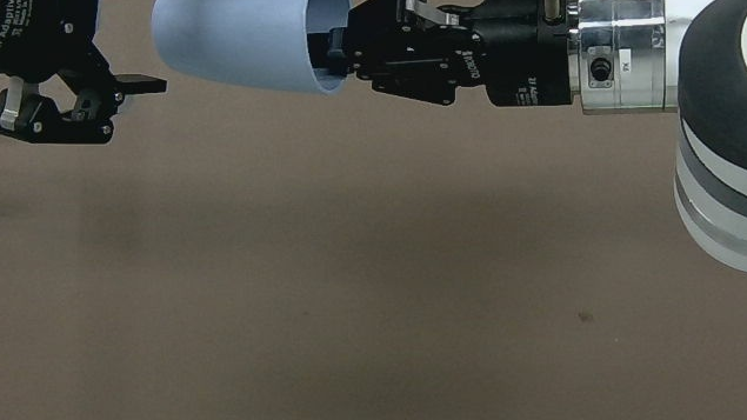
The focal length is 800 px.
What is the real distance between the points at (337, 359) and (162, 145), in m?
0.292
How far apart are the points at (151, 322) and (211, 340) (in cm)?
6.6
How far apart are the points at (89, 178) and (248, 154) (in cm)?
16.6
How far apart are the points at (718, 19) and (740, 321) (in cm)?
58.9
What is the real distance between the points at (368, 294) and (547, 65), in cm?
45.3
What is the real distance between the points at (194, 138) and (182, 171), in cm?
3.7
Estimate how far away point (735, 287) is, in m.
0.841
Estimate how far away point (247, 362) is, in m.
0.835
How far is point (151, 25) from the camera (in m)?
0.475
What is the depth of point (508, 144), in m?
0.850
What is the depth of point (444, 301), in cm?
84.1
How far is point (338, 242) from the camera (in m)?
0.843
